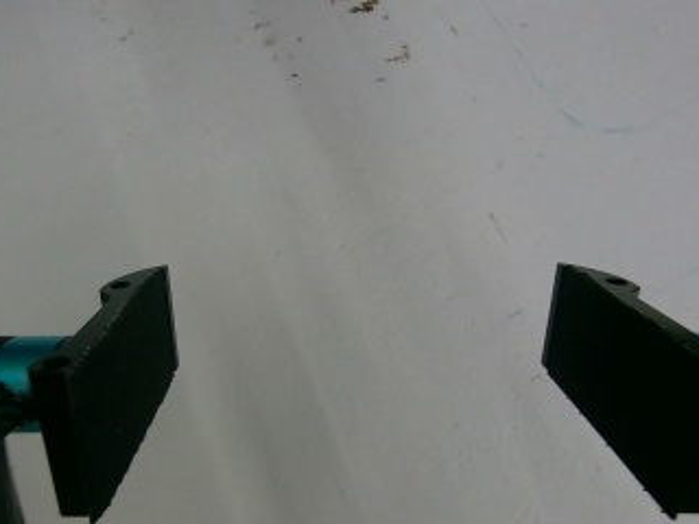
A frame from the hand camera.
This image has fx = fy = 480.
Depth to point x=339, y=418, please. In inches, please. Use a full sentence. Point x=339, y=418 appears at a camera distance of 7.4in.
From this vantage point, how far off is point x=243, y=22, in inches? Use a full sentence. The distance between the lens and point x=243, y=22 is 9.1in.
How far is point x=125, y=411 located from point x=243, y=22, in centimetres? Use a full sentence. Taking depth into account, point x=125, y=411 and point x=243, y=22 are 21.2cm apart.
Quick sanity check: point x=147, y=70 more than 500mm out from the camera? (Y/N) N
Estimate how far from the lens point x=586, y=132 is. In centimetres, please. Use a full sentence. Seen from the camera, point x=586, y=132 lies at a depth of 24.5cm.
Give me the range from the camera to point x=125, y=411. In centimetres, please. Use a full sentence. The z-distance from the camera to point x=125, y=411 is 7.5cm.
